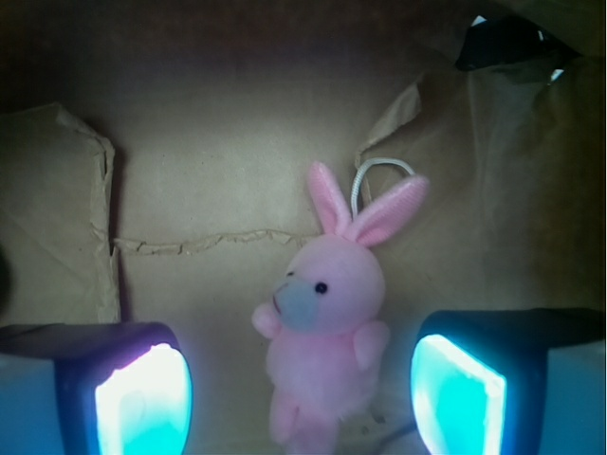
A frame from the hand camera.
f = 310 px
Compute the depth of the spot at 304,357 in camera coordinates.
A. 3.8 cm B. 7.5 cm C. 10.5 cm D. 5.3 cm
C

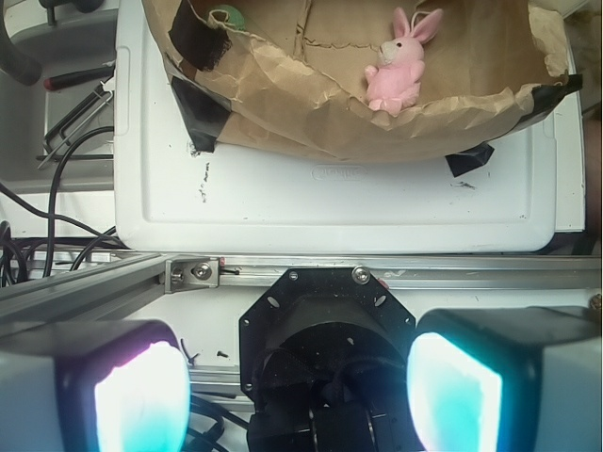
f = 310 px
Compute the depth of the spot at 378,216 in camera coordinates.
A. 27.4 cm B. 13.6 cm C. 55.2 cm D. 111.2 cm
A

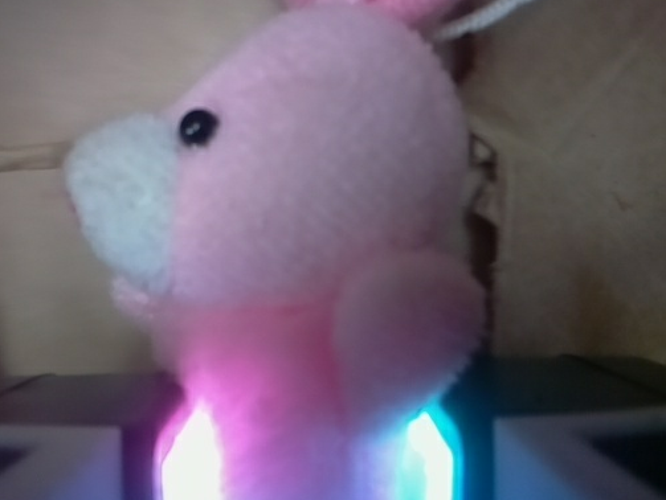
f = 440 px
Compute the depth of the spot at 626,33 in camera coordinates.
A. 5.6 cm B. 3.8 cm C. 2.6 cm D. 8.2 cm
D

